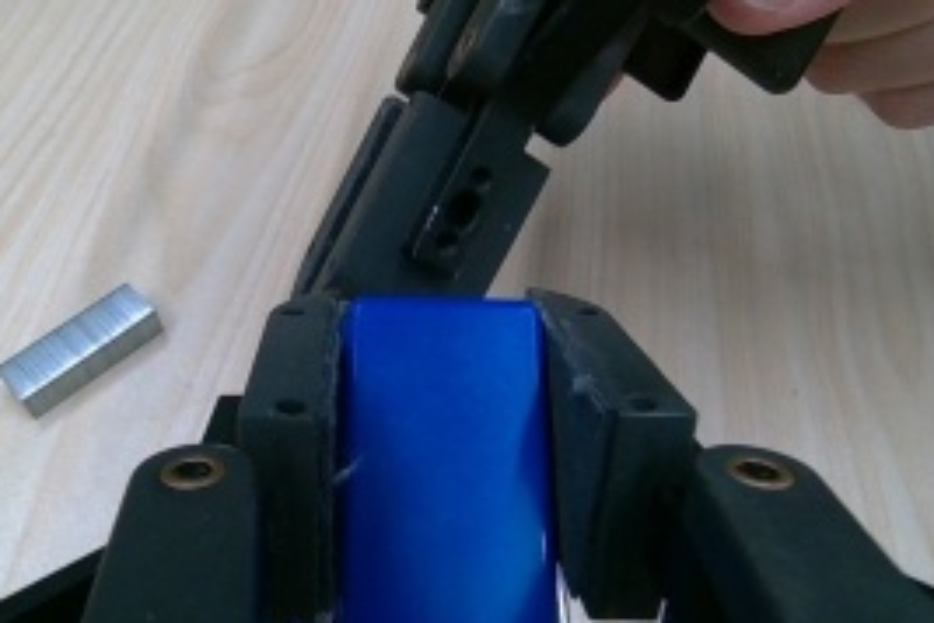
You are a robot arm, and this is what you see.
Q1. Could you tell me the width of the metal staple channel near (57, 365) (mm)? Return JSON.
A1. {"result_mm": 14}

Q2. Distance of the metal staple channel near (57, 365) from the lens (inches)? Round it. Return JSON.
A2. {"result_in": 7}

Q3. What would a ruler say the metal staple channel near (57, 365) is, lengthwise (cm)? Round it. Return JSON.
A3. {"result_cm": 4}

